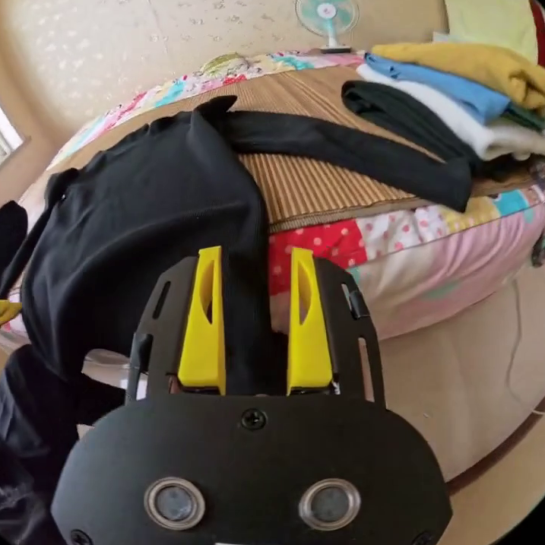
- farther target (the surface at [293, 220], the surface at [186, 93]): the surface at [186, 93]
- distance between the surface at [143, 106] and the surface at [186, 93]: 323 mm
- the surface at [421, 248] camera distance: 211 mm
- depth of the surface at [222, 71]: 920 mm
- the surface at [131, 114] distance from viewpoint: 822 mm
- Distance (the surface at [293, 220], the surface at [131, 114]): 1294 mm
